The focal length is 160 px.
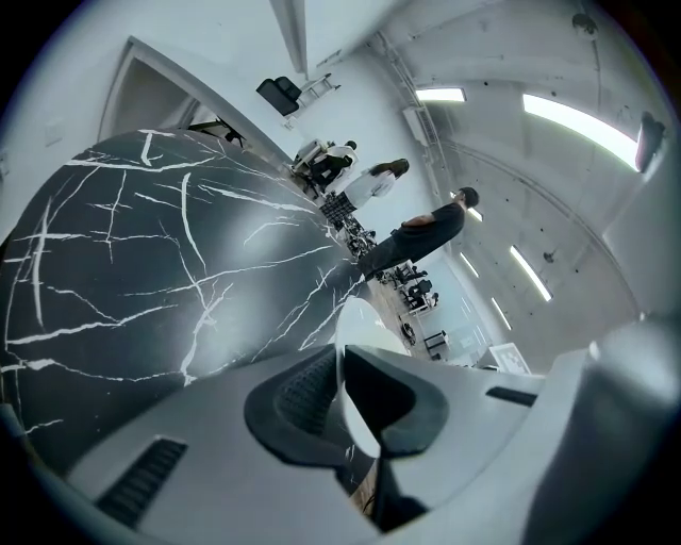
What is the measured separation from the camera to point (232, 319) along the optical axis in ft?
0.53

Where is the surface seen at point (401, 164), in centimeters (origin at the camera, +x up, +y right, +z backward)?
(132.2, 75.8, -170.7)

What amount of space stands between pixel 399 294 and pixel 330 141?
499.4 centimetres

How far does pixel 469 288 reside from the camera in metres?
5.13

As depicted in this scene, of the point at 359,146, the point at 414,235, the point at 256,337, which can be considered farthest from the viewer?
the point at 359,146

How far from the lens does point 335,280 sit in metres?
0.43

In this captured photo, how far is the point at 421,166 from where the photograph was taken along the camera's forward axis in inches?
152.51

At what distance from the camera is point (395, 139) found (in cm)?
333.4

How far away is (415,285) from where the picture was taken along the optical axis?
5397 millimetres

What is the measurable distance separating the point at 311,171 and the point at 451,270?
6011 millimetres

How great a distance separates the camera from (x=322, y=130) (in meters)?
2.97

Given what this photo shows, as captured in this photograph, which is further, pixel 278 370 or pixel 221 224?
pixel 221 224

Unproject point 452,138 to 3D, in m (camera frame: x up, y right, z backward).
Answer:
(3.077, 2.610, -2.639)

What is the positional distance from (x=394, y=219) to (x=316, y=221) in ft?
16.35

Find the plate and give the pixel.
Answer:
(362,340)

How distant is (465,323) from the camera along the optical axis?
4.87 meters

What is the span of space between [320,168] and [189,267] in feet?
9.79

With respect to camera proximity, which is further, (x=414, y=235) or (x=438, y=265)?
(x=438, y=265)
